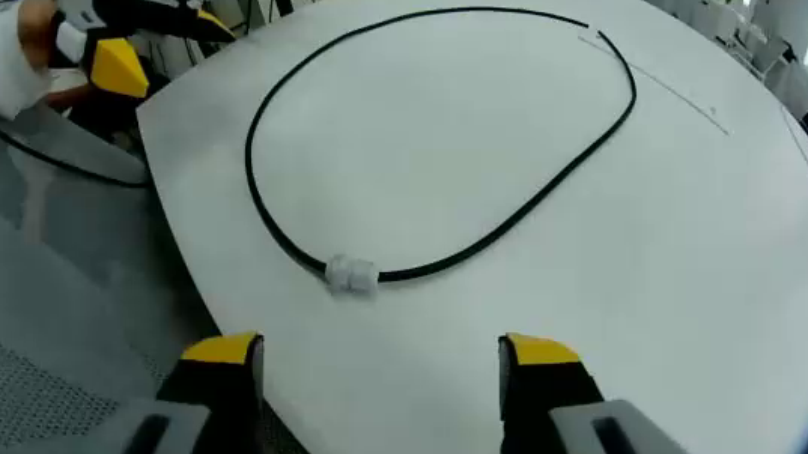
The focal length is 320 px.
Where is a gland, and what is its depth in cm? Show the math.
Location: (351, 275)
Edge pixels: (325, 272), (376, 279)
Apparent size = √((376 - 325)² + (279 - 272)²) = 51 px
True size ≈ 3.3 cm
Distance = focal length · true size / apparent size = 320 · 3.3 / 51 = 20.7 cm
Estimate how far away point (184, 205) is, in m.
0.258
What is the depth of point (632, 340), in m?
0.147
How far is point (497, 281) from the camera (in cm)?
18.9
